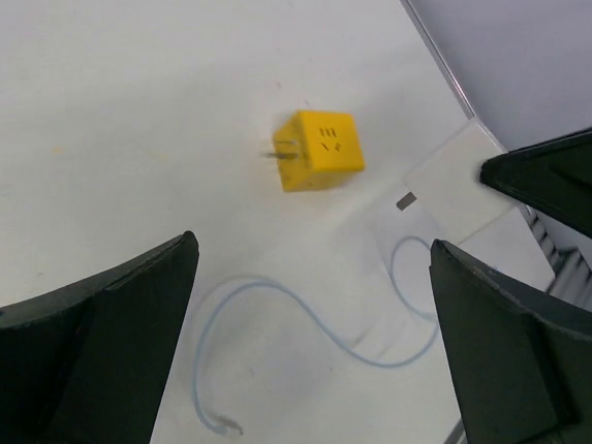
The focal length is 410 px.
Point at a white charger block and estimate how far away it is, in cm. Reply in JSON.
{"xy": [444, 183], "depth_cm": 23.7}
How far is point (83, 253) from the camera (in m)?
0.28
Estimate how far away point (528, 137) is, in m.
0.64
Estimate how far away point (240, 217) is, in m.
0.35
